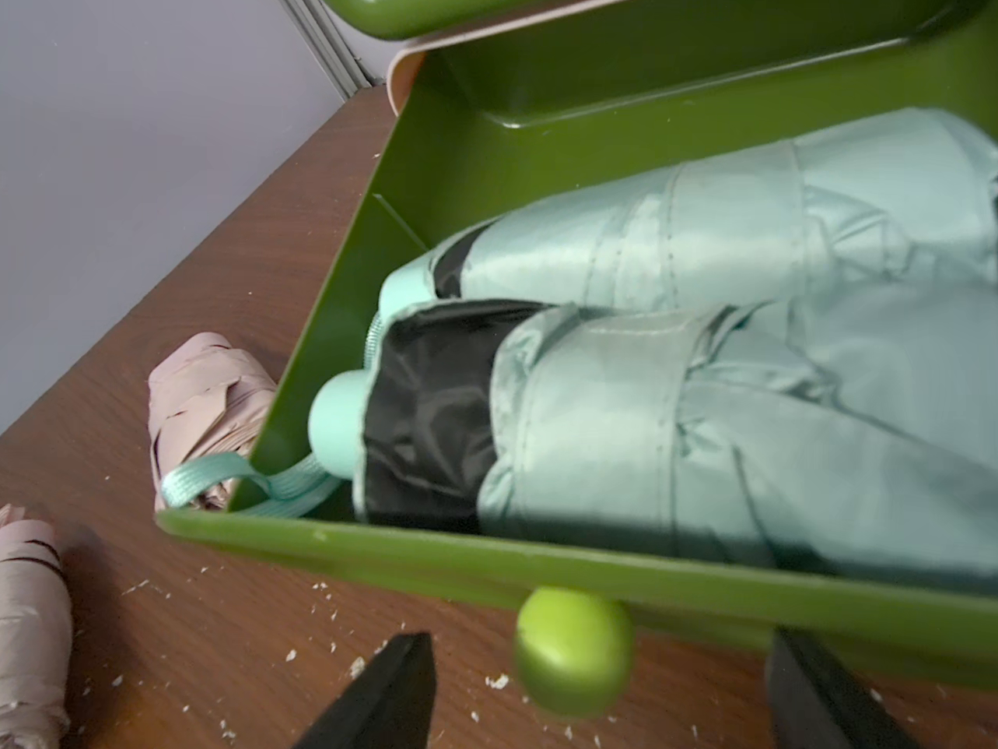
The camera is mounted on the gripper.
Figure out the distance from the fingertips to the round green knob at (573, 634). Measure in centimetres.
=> 0.5 cm
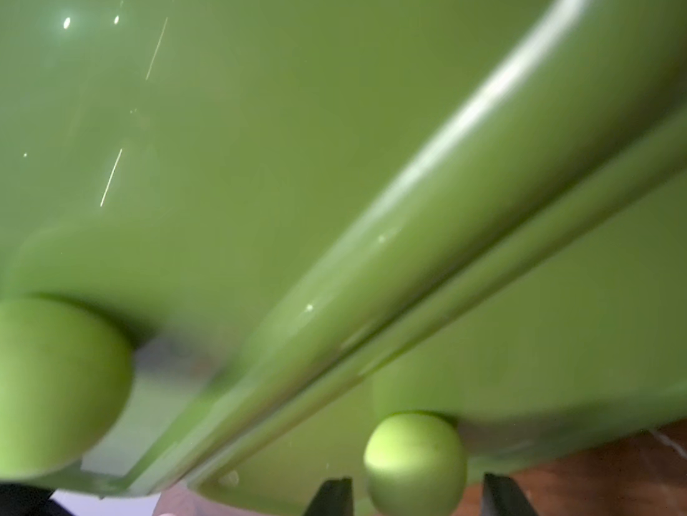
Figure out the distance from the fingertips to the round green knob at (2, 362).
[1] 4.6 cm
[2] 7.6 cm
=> [2] 7.6 cm
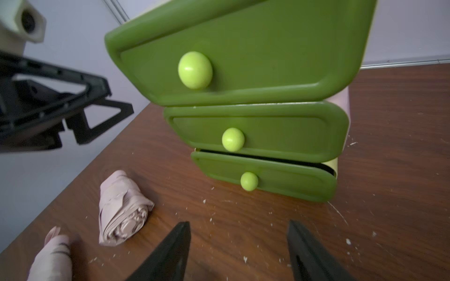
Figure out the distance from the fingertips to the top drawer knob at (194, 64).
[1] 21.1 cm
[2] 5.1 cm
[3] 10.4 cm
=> [3] 10.4 cm
